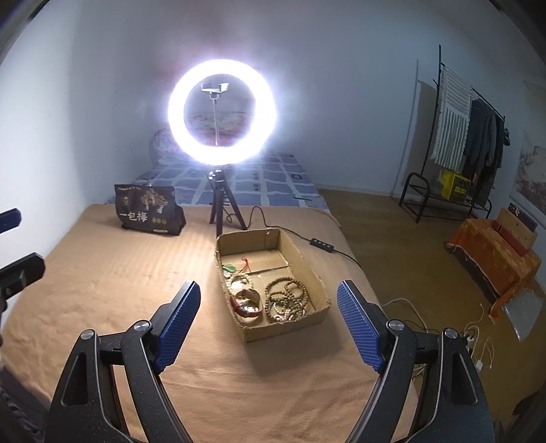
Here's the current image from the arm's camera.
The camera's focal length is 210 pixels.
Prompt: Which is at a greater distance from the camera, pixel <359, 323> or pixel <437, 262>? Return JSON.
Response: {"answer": "pixel <437, 262>"}

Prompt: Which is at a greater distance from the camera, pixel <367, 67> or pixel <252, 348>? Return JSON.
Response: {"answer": "pixel <367, 67>"}

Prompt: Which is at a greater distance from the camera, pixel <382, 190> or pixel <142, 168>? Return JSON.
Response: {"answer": "pixel <382, 190>"}

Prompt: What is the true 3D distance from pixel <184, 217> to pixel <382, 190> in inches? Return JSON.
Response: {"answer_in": 78.6}

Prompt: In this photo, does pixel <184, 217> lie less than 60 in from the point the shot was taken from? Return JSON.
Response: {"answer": true}

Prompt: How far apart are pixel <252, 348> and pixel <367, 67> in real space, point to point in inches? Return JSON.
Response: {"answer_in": 80.8}

